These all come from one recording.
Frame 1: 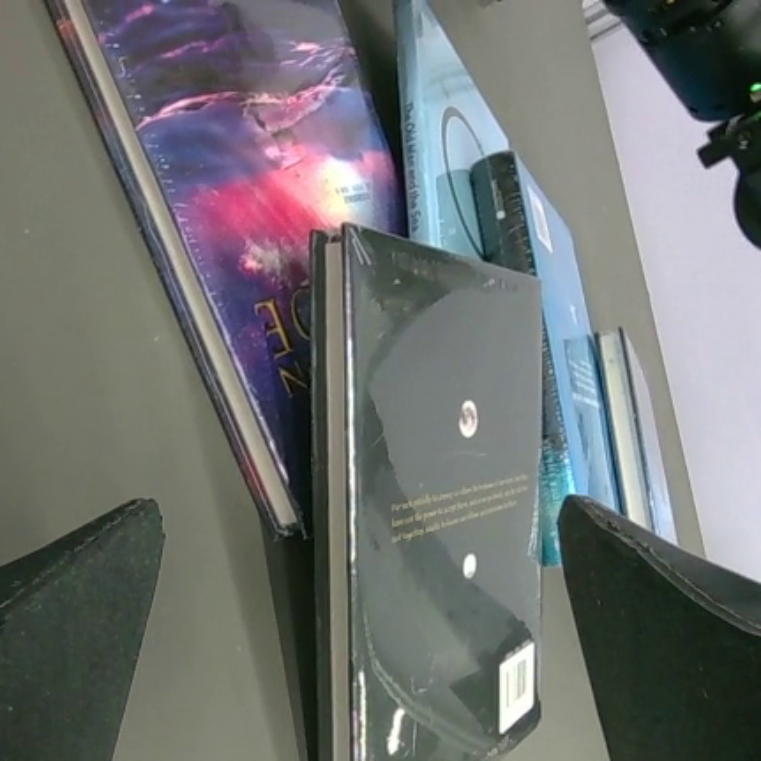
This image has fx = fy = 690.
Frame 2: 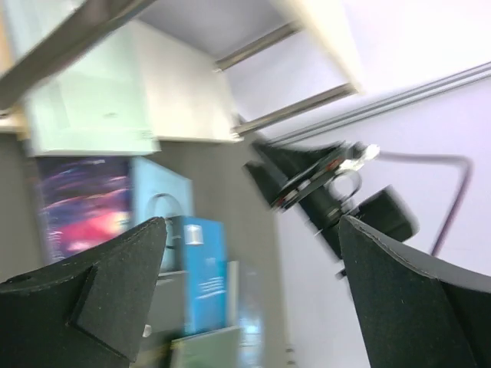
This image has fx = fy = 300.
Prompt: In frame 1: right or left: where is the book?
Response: left

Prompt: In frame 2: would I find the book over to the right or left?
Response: left

